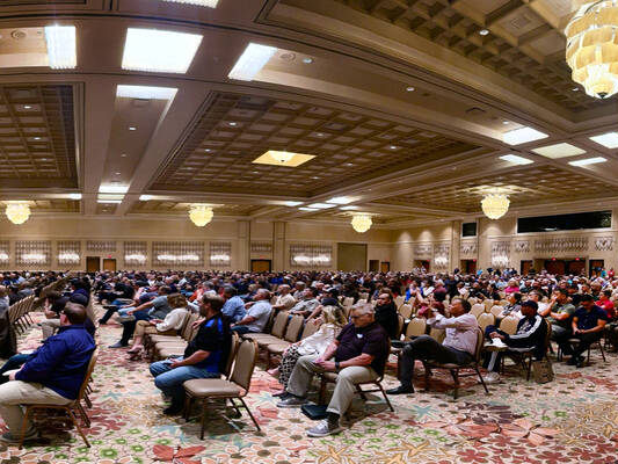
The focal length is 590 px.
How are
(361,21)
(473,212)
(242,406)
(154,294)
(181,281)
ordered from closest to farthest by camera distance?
1. (242,406)
2. (361,21)
3. (154,294)
4. (181,281)
5. (473,212)

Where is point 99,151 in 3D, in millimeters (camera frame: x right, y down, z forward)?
(-5117, -1983, 13794)

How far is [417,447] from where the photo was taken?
5.36 m

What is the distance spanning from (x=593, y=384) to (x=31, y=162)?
48.7 ft

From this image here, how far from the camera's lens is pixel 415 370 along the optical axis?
826 centimetres

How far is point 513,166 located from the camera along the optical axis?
18.8m

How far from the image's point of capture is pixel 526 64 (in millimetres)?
11169

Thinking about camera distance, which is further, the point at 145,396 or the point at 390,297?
the point at 390,297

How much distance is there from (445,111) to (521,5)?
4.12 meters

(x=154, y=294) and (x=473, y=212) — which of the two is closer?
(x=154, y=294)

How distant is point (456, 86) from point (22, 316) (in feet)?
29.1

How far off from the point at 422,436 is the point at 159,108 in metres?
8.25

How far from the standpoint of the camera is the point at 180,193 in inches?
871

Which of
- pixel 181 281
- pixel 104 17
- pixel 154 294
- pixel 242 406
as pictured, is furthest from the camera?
pixel 181 281

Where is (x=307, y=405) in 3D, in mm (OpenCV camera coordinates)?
(-51, 1713, 6026)

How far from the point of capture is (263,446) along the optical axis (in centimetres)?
505

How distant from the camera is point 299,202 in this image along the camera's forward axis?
1025 inches

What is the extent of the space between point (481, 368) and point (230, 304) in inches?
141

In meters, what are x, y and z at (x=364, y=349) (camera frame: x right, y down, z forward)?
(0.48, 1.13, 6.00)

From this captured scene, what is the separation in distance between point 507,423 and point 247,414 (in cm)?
241

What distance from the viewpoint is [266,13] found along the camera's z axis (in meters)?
7.37

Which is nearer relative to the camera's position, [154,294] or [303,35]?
[303,35]

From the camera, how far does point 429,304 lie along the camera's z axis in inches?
397
